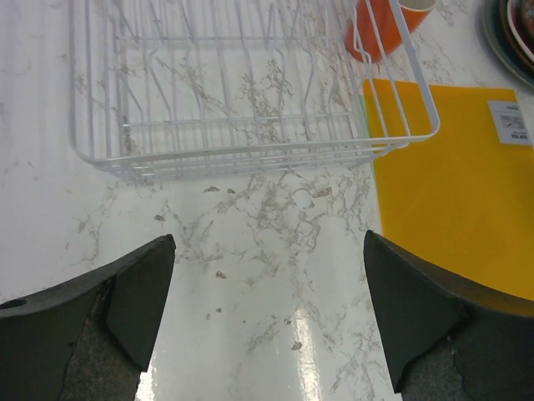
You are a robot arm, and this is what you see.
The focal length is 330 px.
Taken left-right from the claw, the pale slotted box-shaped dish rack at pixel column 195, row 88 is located 3.5 in left.
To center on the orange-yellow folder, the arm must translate right.
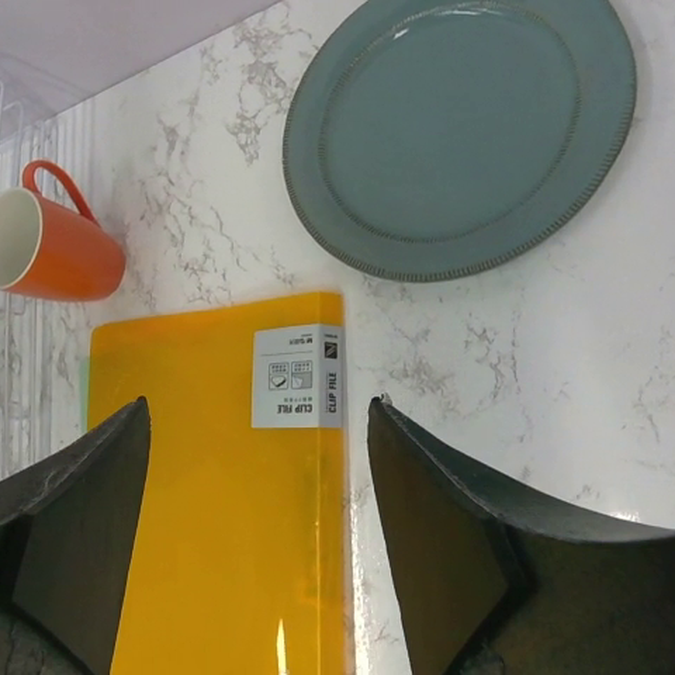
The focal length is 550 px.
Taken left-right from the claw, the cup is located 6.4 in left.
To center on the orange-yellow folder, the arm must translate left.
